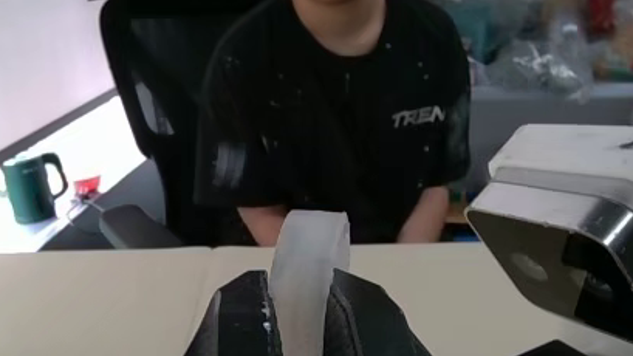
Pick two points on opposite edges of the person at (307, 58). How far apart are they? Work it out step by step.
True size ≈ 41.0 cm
Endpoints: (211, 58), (466, 58)
Size in the image = 466 - 211 = 255 px
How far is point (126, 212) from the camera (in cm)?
107.0
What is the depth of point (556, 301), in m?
0.149
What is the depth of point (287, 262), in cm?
9.6
